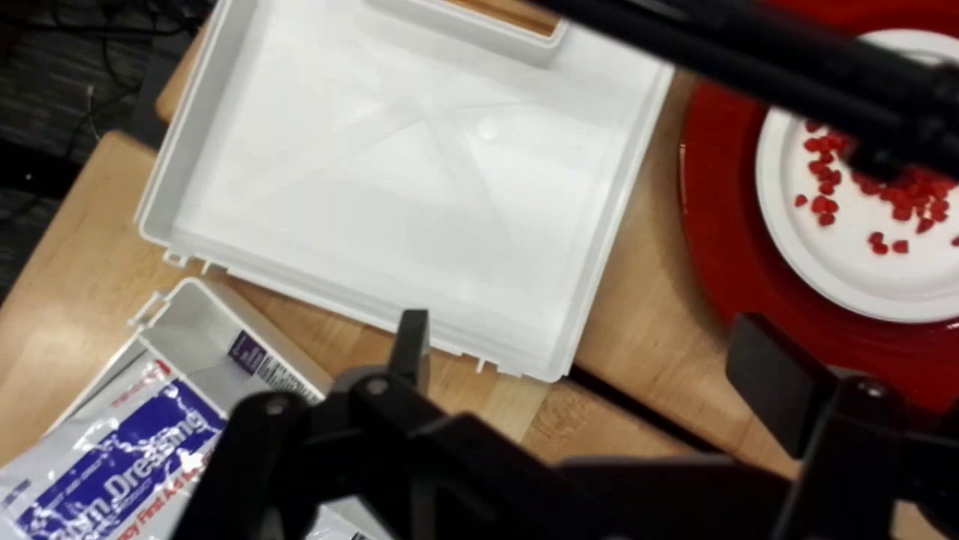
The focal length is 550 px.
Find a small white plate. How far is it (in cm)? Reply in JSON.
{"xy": [793, 247], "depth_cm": 28.9}
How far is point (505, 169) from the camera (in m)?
0.307
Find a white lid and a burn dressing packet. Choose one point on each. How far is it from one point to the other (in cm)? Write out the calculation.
White lid: pixel (419, 181), depth ≈ 30.7 cm
Burn dressing packet: pixel (113, 457), depth ≈ 25.9 cm
Offset across the image ≈ 19.6 cm
Depth offset = 30.7 − 25.9 = 4.8 cm
Distance = √(offset across the image² + depth offset²) = √(19.6² + 4.8²) = 20.2 cm
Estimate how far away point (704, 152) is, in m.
0.290
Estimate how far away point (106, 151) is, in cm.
31.9
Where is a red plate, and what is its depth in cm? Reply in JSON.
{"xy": [715, 232], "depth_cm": 28.8}
